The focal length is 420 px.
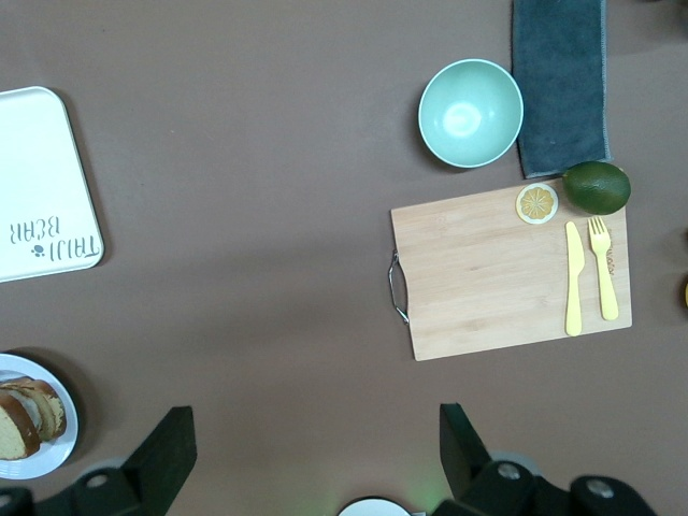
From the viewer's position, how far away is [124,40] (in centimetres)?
57.2

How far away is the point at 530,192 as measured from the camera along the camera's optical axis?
58.4cm

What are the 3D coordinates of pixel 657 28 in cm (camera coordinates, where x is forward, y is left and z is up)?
(54.9, -41.3, 30.7)

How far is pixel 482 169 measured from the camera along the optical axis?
59.1cm

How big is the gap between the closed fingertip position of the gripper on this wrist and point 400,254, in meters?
0.46

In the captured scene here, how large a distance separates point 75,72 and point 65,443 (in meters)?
0.57

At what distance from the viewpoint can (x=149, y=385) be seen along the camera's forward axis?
0.67m

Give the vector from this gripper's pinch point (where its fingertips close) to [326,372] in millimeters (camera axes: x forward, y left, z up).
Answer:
(493, 21, -118)

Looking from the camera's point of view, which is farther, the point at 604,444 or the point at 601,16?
the point at 604,444

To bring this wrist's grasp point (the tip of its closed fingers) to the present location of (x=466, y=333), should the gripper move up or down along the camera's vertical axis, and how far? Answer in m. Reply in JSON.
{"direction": "down", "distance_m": 0.052}

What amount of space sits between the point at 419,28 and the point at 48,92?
1.728ft

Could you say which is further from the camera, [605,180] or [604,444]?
[604,444]

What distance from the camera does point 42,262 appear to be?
63.4cm

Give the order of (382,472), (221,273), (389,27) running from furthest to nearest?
(382,472)
(221,273)
(389,27)

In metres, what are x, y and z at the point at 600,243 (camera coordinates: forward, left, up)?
(0.593, -0.365, 0.023)

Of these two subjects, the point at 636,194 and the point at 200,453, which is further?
the point at 200,453

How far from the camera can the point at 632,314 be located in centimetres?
62.4

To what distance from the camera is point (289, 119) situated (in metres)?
0.59

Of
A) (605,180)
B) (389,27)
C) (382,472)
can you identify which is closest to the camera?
(605,180)

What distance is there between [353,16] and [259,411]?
23.80 inches

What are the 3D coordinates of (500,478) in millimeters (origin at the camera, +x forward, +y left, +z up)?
(101, -38, -54)

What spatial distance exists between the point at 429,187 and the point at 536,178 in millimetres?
153

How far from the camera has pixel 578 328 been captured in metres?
0.62

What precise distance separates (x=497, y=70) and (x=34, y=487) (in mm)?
985

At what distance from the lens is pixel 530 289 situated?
0.61 m

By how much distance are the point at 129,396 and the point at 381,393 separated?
16.19 inches

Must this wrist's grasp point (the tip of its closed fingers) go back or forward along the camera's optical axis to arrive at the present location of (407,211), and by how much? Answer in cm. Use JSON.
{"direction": "forward", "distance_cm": 43.4}
